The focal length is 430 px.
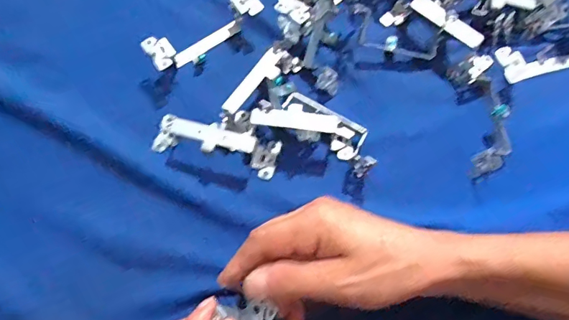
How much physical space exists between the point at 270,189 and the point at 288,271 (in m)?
0.104

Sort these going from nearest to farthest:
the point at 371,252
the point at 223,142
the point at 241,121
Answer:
the point at 371,252 < the point at 223,142 < the point at 241,121

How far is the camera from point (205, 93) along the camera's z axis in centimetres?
39.4

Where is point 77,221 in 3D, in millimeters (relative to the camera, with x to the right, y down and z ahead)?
(-169, 50, 353)

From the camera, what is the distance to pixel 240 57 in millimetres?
404

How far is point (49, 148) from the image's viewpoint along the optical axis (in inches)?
14.33

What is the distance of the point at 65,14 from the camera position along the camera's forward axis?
0.413 metres

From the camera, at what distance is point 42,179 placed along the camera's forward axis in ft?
1.175

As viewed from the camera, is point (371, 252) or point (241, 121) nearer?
point (371, 252)

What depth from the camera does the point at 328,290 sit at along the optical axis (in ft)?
0.880

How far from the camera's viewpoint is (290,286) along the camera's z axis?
0.888ft

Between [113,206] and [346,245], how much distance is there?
0.657 ft

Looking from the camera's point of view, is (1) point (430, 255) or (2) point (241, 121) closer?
(1) point (430, 255)

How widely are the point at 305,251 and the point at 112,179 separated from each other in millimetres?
184

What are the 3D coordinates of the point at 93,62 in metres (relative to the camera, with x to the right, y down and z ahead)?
(-0.175, -0.089, 0.395)

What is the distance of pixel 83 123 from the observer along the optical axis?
37.4cm

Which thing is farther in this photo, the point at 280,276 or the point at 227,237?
the point at 227,237

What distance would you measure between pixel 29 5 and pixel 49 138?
147 mm

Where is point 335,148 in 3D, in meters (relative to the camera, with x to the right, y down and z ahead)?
(0.043, -0.010, 0.369)

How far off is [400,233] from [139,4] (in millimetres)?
325

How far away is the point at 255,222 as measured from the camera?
1.178 ft

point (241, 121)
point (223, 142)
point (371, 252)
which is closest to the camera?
point (371, 252)
